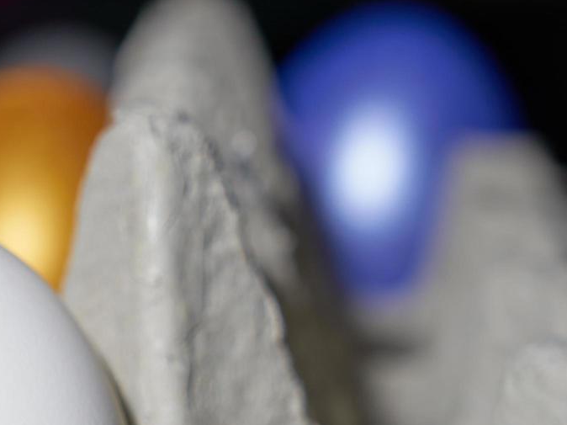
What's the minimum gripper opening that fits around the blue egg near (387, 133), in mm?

45 millimetres.

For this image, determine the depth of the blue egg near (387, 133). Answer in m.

0.344 metres.

